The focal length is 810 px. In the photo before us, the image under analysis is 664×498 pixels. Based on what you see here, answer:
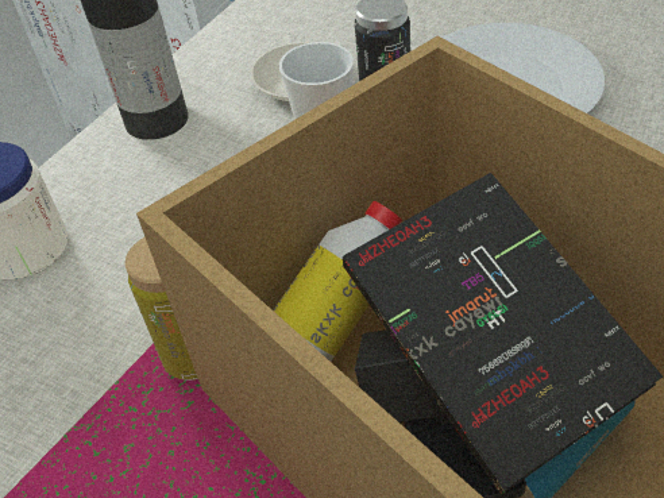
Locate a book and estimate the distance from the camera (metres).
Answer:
(500,329), 0.581 metres

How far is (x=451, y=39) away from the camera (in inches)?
40.86

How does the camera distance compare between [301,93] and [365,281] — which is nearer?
[365,281]

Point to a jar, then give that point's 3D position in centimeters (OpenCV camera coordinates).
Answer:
[2,209], at (-30.2, -3.7, 77.7)

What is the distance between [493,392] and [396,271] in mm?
115

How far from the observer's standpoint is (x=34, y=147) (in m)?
2.261

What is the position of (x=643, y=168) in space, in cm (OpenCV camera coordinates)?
(22.6, -5.9, 57.0)

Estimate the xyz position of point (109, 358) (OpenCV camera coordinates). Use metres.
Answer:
(-0.201, 0.099, 0.767)

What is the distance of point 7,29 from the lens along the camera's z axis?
105.90 inches

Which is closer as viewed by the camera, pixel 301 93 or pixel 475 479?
pixel 475 479

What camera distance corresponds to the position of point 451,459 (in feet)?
1.936

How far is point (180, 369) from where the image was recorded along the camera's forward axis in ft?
2.371

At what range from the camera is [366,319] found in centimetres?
76.3

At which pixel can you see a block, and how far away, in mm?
(392, 379), 604 mm

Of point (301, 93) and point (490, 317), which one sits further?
point (301, 93)

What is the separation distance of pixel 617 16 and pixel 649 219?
23.10 inches

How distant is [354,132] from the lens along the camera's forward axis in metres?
0.663

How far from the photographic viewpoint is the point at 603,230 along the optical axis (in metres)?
0.640

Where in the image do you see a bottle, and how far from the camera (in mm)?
(124, 18), 860 mm

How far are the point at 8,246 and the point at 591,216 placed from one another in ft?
1.780

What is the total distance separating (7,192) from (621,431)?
584mm
